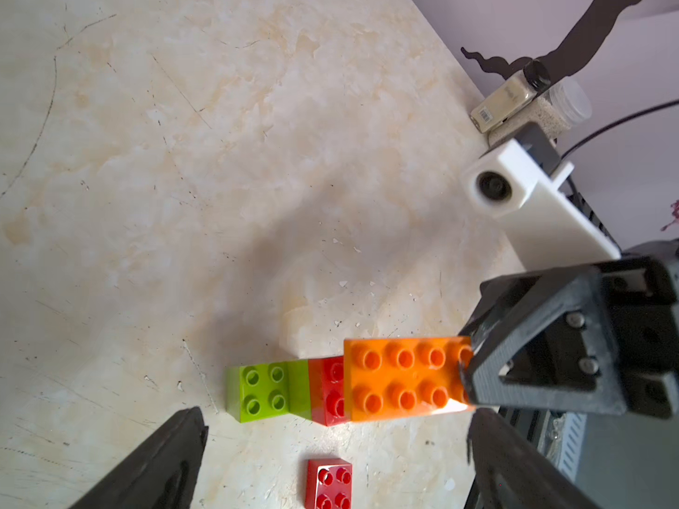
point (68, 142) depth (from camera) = 23.7 centimeters
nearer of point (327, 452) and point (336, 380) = point (336, 380)
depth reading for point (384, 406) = 13.4 centimeters
